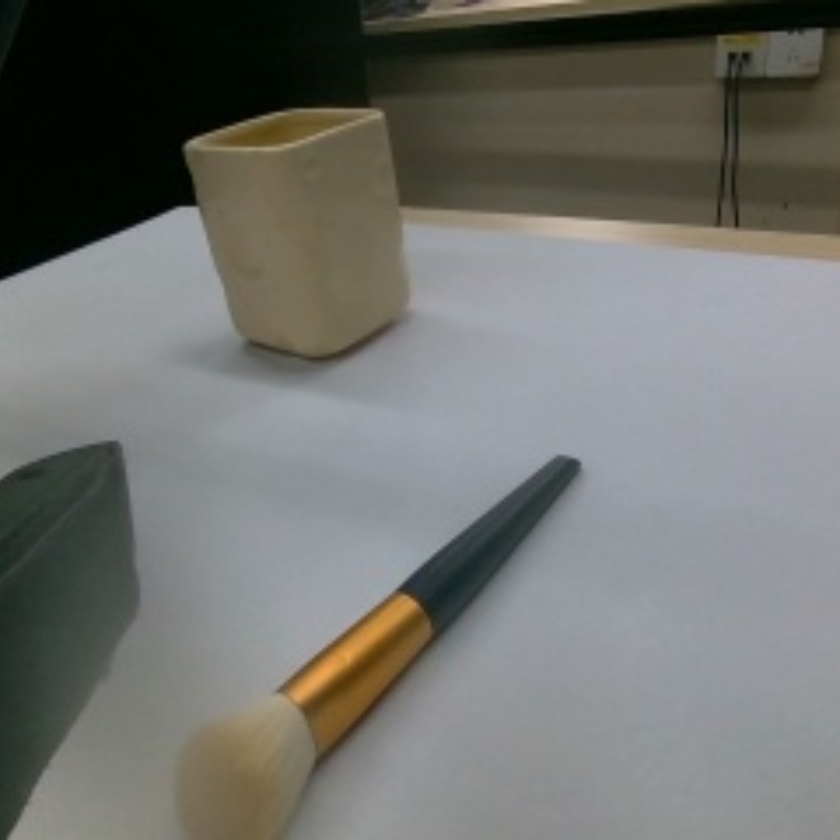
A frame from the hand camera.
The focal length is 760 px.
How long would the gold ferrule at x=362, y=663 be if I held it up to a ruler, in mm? about 43 mm
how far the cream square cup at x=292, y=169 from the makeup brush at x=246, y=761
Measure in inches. about 9.9 in
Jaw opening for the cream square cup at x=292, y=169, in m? about 0.095 m
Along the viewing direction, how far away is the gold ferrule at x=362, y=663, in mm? about 198 mm
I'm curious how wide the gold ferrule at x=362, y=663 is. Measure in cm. about 1.8 cm
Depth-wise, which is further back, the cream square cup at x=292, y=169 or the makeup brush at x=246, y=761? the cream square cup
